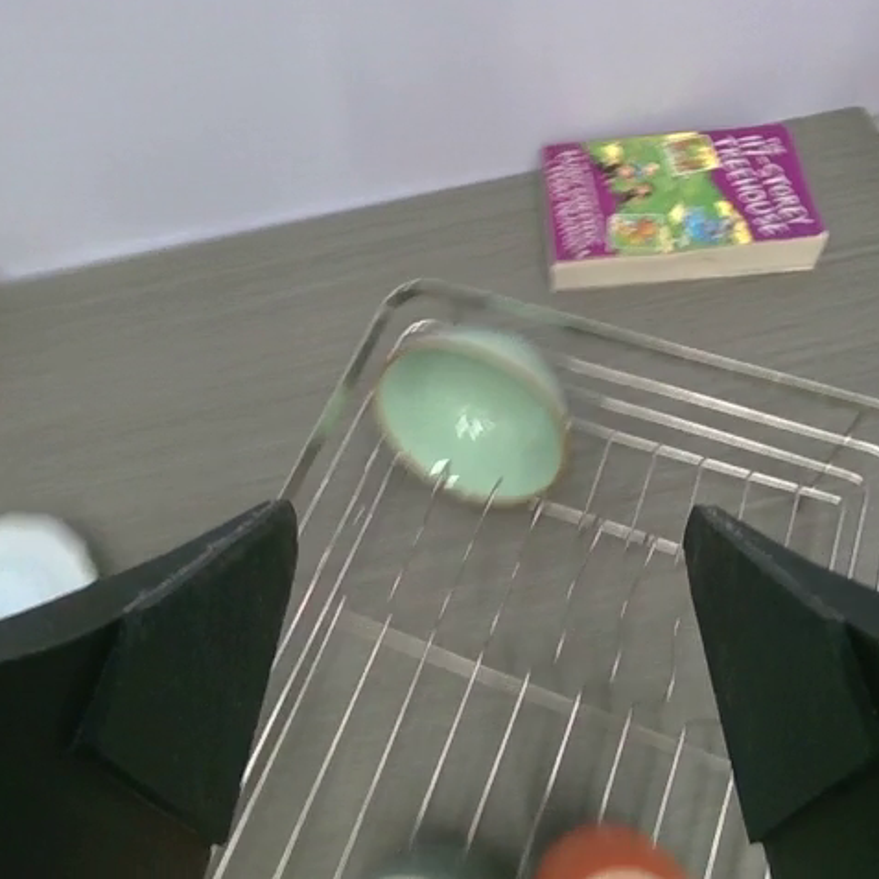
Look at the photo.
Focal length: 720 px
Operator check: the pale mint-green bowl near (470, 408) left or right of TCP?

Left.

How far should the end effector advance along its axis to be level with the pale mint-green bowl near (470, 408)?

204 millimetres.

